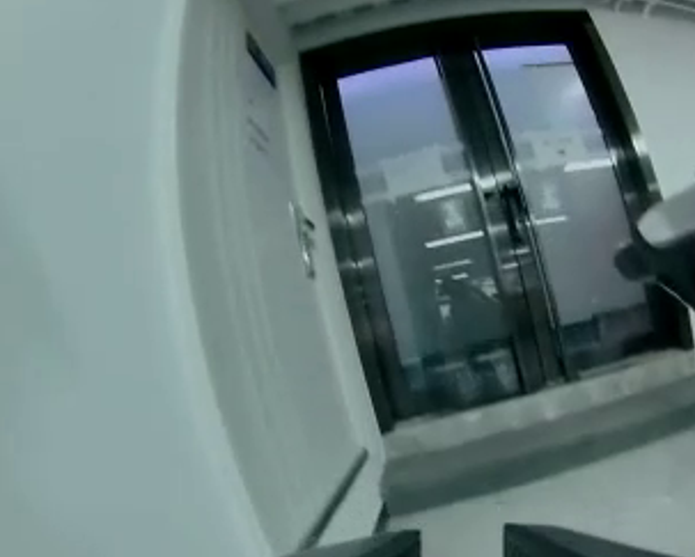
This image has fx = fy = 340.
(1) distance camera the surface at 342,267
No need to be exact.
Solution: ~1.99 m
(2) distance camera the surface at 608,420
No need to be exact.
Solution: ~1.23 m
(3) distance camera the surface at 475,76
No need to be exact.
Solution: ~2.08 m
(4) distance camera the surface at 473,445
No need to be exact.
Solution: ~1.54 m
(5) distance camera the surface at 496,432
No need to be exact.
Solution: ~1.61 m
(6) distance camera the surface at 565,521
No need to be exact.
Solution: ~0.85 m
